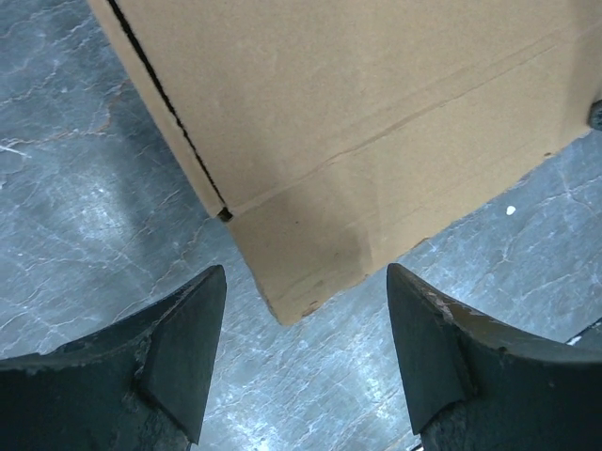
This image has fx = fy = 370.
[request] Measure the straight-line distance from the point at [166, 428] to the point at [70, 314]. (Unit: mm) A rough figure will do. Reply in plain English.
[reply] The straight-line distance between the point at [166, 428] and the point at [70, 314] is 112 millimeters.
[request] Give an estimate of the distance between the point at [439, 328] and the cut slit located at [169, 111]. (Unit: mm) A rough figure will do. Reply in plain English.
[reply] The straight-line distance between the point at [439, 328] and the cut slit located at [169, 111] is 91 millimeters.
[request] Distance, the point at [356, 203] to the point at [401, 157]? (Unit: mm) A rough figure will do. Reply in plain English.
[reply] The Euclidean distance from the point at [356, 203] to the point at [401, 157] measures 25 millimeters.
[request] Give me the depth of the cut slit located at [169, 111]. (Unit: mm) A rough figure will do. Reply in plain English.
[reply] Judging by eye, the cut slit located at [169, 111] is 102 millimeters from the camera.
